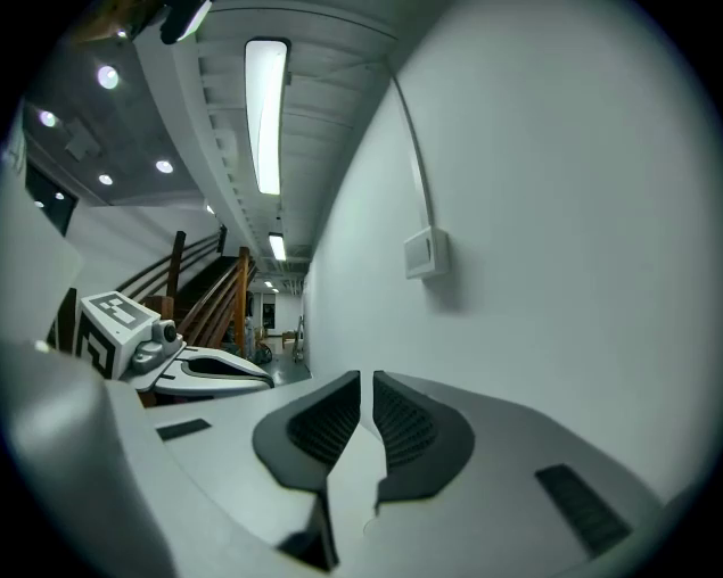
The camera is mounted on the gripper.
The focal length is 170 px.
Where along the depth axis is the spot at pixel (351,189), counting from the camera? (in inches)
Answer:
It's 37.3 in away.
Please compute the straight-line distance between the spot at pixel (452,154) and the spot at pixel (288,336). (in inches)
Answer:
187.4 in or so.
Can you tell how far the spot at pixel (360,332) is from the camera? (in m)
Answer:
Roughly 0.733 m from the viewpoint.
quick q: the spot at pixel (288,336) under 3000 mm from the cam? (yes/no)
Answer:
No.
